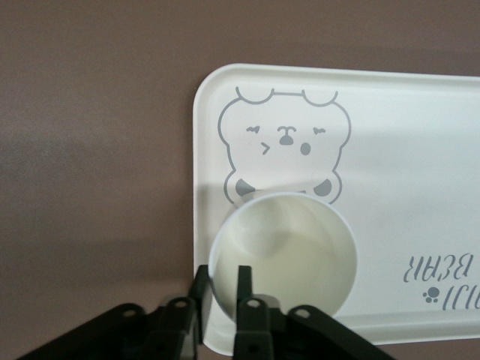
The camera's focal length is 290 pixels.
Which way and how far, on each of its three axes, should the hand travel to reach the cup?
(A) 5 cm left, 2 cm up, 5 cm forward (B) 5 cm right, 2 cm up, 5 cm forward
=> (B) 5 cm right, 2 cm up, 5 cm forward
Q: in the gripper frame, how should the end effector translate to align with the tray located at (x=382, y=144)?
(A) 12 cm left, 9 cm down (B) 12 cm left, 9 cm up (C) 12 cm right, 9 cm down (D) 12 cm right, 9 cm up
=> (D) 12 cm right, 9 cm up
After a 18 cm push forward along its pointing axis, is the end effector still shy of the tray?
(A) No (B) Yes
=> (A) No
